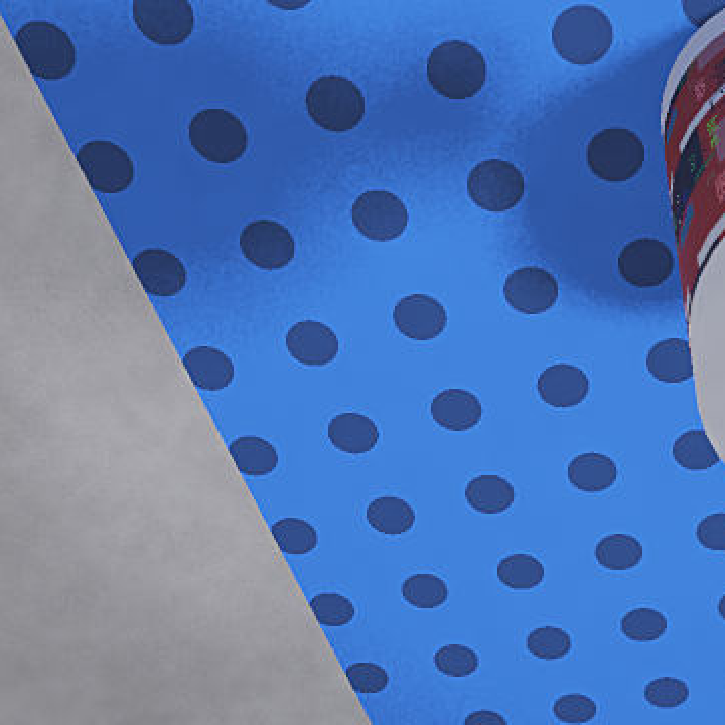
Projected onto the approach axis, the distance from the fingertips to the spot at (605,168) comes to 209 mm.
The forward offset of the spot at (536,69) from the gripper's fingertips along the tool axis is 209 mm.
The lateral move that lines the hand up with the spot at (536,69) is 6 mm to the right.
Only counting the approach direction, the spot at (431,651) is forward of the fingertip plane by 209 mm.
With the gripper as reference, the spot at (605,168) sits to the right.
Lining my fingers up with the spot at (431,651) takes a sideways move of 30 mm to the left.
